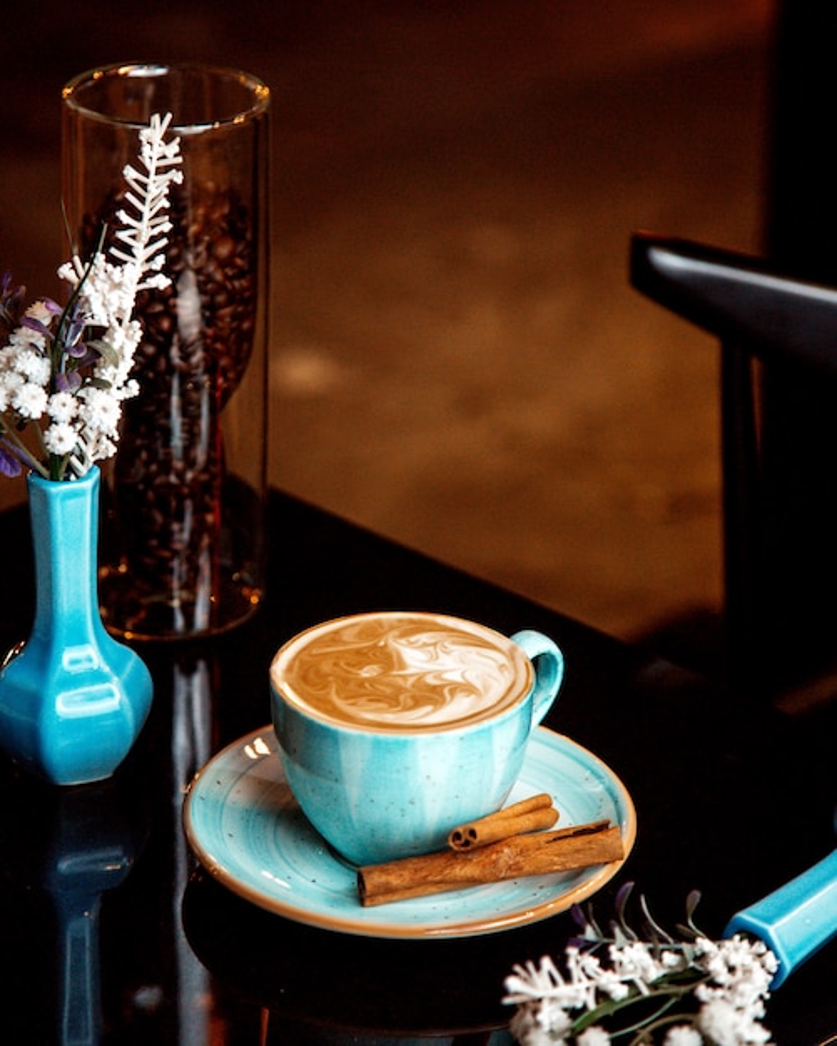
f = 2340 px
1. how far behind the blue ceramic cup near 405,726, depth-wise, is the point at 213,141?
The gap is 18.2 centimeters.
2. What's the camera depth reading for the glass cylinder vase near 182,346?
I'd estimate 98.6 centimeters.
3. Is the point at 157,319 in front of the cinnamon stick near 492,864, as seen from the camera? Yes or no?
no
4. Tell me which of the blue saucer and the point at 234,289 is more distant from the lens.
I think the point at 234,289.
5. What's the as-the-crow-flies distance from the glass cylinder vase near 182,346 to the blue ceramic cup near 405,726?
The distance is about 26.3 centimeters.
